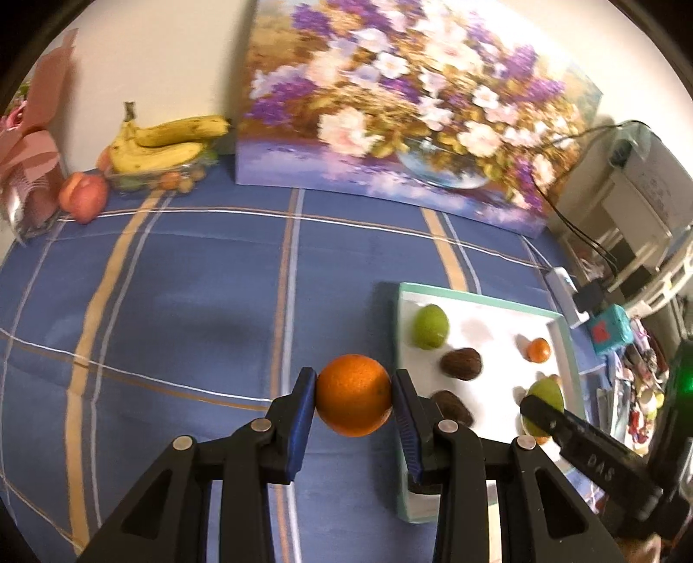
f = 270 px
What's the depth to the flower painting at [412, 113], in centimetres? Number only.
=> 28.7
Quick one: depth of the smooth-skinned orange fruit at [353, 394], in centimetres? Number only.
=> 10.3
From the camera, how far is the blue checked tablecloth at [173, 303], in centimetres? Number only.
=> 22.8
Which has the larger distance to the camera, the surface at [191, 457] or the surface at [142, 181]?
=> surface at [142, 181]
Estimate how far from the lens the surface at [189, 208] is. Measure in centimetres. Number only.
=> 29.6
